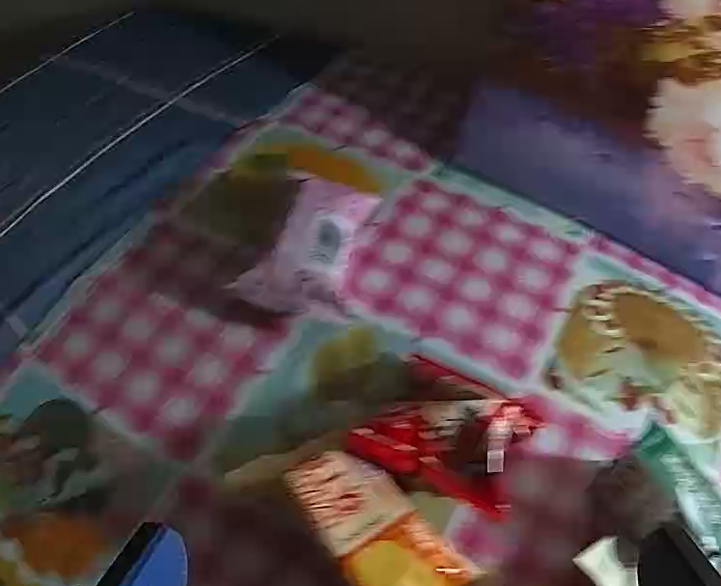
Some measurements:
The red wrapper at pixel x=440, y=438 is at a depth of 23.8 cm.
Straight-line distance, the red wrapper at pixel x=440, y=438 to the checkered tablecloth at pixel x=469, y=265: 14.5 cm.
The distance from the spot at pixel x=654, y=471 to the spot at pixel x=334, y=3 is 47.8 cm.
